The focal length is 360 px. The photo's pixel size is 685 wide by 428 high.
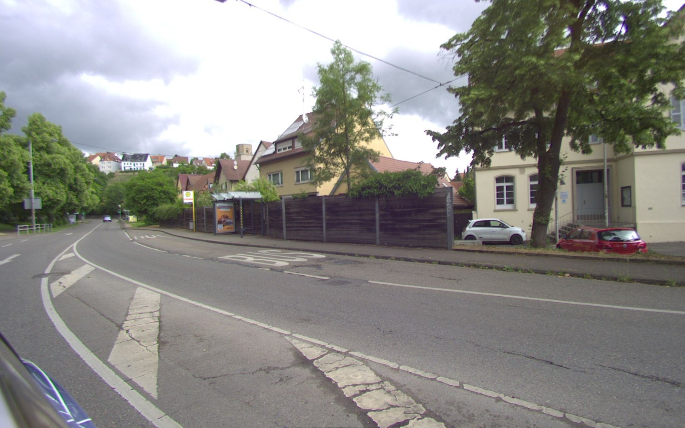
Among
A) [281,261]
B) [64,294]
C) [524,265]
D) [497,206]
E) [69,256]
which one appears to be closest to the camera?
[64,294]

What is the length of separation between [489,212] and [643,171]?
792cm

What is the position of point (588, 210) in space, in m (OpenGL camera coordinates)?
(15.62, 0.12, -22.09)

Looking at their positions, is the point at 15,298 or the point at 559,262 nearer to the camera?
the point at 15,298

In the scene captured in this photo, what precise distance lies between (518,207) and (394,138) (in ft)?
40.5

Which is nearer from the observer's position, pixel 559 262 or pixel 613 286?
pixel 613 286

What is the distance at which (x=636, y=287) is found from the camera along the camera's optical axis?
6504 mm

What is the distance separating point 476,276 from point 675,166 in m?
17.4

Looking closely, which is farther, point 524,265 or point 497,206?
point 497,206

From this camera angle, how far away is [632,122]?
1223cm

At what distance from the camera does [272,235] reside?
20.1 meters

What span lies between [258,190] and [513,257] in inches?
664

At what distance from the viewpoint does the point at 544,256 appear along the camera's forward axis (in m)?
9.65

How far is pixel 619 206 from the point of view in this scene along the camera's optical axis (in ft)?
68.3

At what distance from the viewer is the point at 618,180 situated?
20786 millimetres

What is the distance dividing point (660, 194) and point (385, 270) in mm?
17852

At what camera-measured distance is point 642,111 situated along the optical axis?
11.6m

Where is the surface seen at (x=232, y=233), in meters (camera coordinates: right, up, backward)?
(-7.52, -1.45, -25.58)

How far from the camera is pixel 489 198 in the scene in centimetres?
2331

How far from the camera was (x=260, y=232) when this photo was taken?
2272cm

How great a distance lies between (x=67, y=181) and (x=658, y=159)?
62204 millimetres

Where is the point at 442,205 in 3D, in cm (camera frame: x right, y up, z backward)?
(356, 23, -1197)

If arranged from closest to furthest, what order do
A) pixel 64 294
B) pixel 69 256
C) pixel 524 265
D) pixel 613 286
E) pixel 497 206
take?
pixel 613 286
pixel 64 294
pixel 524 265
pixel 69 256
pixel 497 206
